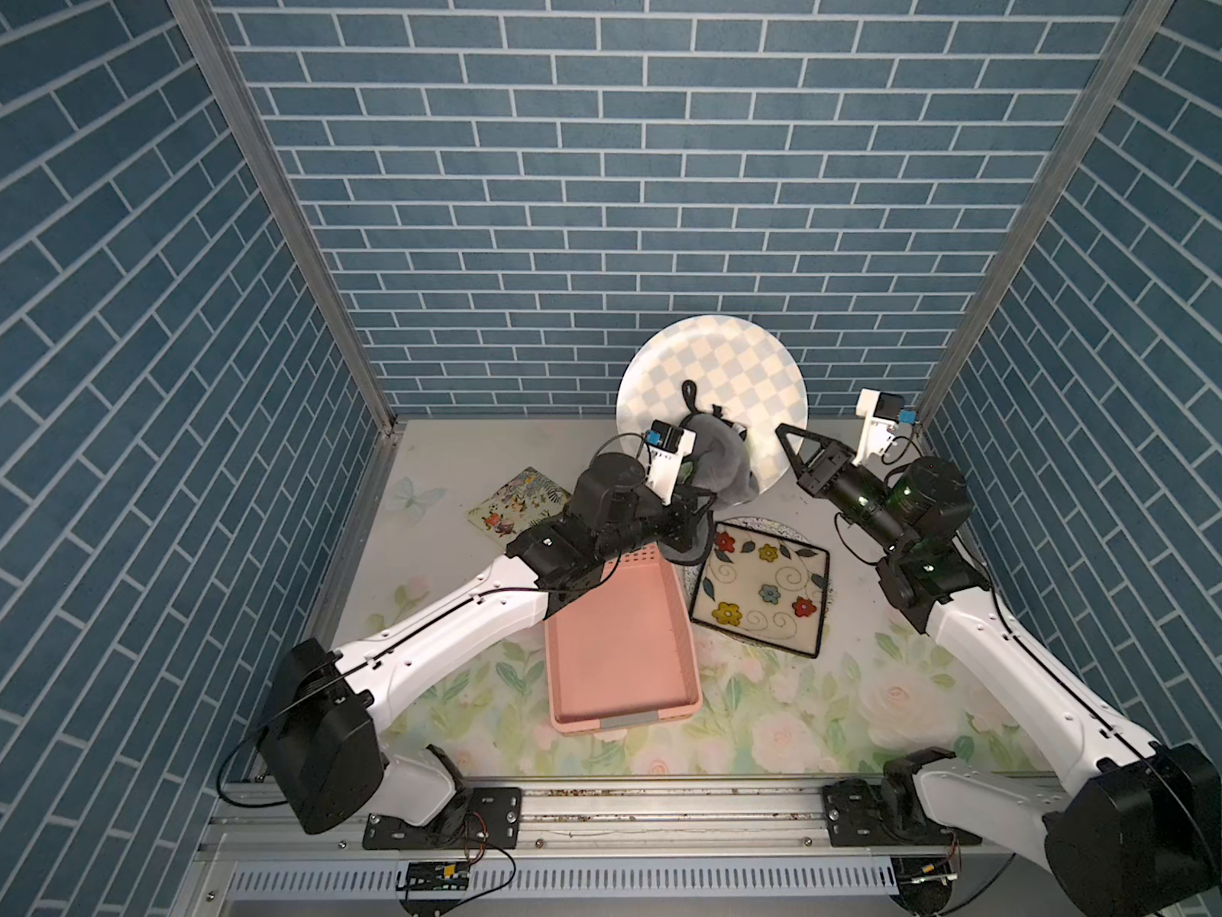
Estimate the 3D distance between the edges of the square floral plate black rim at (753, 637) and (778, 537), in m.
0.190
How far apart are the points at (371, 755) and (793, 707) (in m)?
0.630
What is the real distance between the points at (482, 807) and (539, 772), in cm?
8.4
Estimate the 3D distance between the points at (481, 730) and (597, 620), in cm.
23.4
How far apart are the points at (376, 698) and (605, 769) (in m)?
0.477
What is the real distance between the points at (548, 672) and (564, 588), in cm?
30.5
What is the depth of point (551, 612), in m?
0.560
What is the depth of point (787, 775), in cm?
80.1
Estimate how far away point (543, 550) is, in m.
0.562
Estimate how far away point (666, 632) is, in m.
0.922
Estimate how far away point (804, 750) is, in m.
0.816
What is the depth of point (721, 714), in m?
0.843
